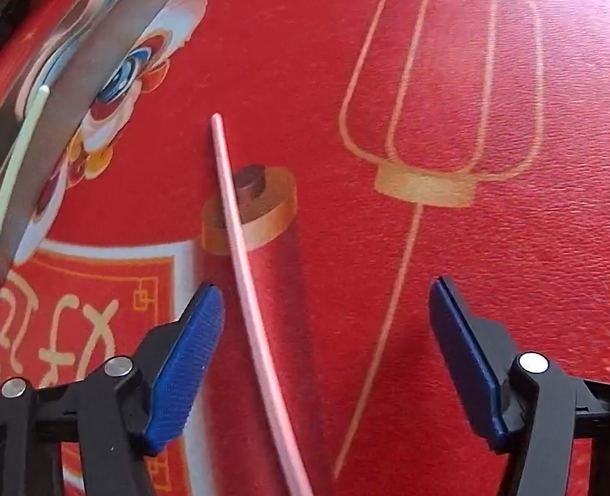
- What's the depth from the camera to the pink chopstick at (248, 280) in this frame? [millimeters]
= 151
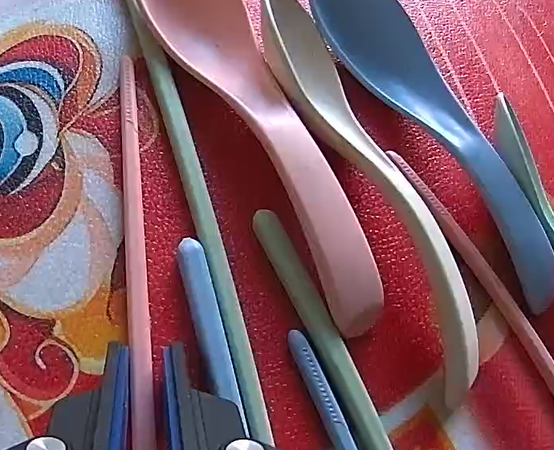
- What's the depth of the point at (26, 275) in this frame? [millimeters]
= 124
